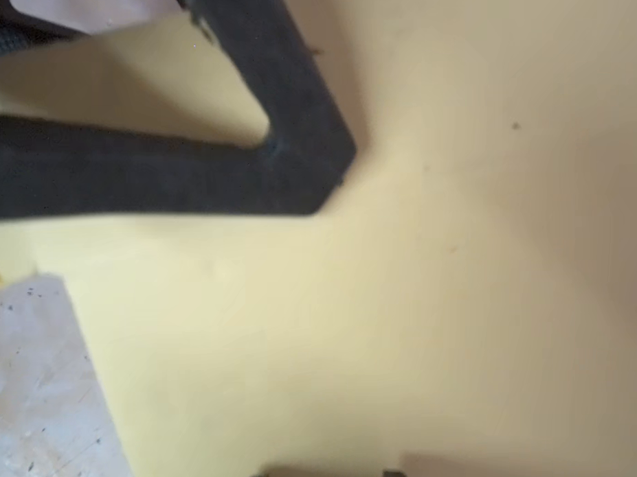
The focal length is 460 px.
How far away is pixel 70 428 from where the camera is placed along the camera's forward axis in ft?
0.536

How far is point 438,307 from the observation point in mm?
94

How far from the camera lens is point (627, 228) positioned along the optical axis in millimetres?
94

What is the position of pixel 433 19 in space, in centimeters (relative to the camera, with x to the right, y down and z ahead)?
(2.2, -3.9, 8.8)

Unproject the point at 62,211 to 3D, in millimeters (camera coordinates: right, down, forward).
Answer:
(-33, -3, 60)

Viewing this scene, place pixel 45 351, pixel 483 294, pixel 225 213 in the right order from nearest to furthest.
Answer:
pixel 225 213
pixel 483 294
pixel 45 351

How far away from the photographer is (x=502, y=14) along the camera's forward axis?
0.292 ft

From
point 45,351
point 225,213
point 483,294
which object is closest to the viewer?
point 225,213

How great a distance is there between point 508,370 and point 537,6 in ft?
0.227

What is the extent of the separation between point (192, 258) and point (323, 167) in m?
0.030

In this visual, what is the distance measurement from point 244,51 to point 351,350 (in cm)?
5.7

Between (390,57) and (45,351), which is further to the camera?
(45,351)

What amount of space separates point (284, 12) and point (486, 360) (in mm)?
75

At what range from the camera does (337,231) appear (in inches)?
3.48

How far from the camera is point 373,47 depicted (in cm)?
8.7

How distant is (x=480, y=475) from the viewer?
0.102 m

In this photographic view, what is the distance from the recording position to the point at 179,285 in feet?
0.287

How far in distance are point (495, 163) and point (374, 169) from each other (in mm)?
23

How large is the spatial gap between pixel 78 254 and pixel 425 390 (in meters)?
0.073

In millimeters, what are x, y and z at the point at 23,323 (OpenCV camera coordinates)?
(-111, 30, 174)

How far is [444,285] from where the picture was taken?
94 millimetres

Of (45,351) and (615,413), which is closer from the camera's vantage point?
(615,413)

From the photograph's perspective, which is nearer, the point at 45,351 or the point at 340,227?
the point at 340,227
